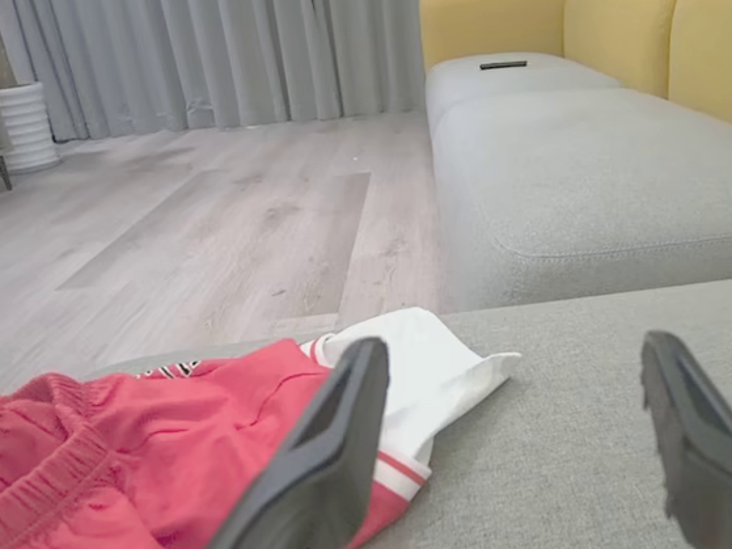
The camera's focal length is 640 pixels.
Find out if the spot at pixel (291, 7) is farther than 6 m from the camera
no
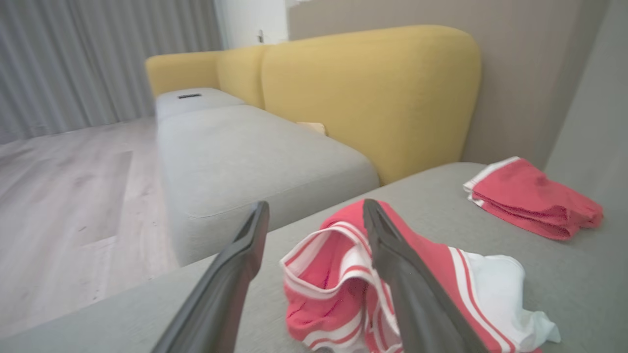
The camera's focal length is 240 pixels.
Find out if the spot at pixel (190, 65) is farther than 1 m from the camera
yes
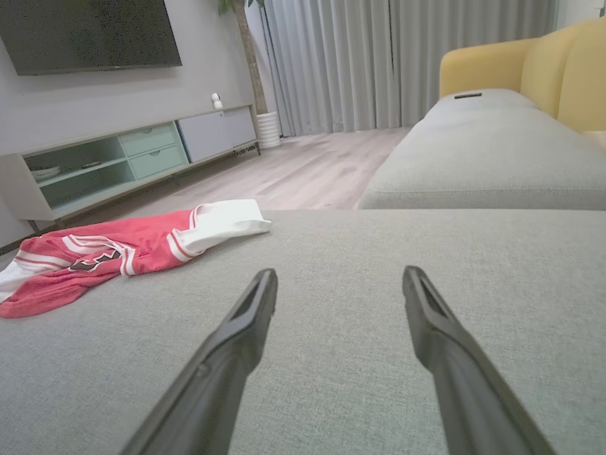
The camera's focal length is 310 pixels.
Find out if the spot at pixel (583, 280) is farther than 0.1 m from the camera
yes
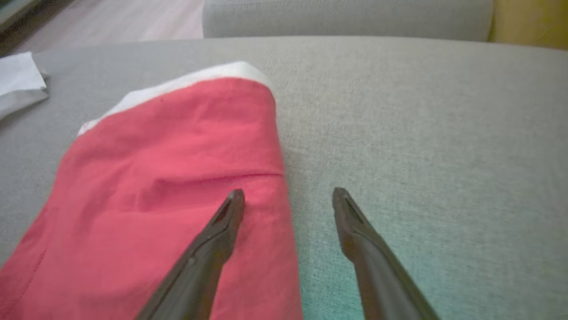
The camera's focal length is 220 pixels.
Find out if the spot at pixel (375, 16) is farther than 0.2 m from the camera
yes
